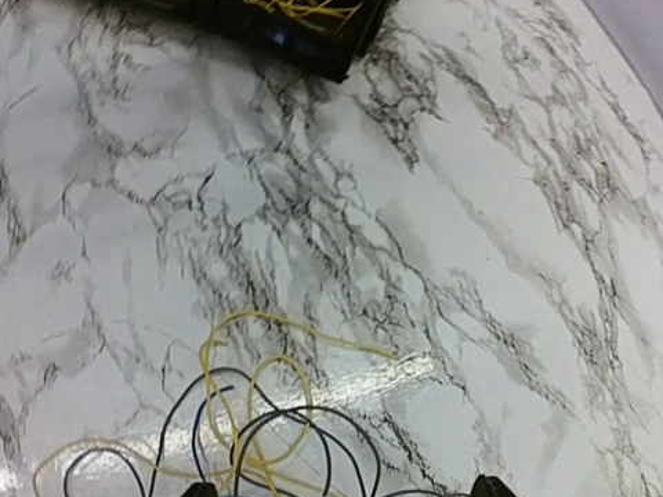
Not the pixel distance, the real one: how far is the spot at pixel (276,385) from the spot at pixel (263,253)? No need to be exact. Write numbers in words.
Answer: Eight centimetres
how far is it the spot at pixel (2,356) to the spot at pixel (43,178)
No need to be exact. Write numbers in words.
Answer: Twelve centimetres
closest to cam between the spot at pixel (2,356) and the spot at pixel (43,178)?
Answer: The spot at pixel (2,356)
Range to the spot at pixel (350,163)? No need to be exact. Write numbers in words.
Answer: Thirty-one centimetres
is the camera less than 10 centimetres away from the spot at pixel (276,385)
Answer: No
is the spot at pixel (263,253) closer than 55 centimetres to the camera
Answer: Yes
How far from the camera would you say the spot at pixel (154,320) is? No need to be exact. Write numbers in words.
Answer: Twenty-six centimetres
